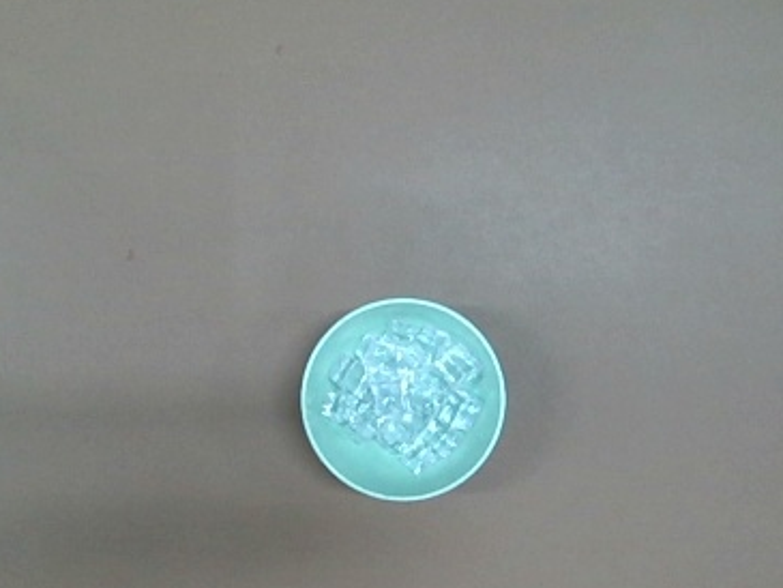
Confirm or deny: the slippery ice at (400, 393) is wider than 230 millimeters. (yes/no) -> No.
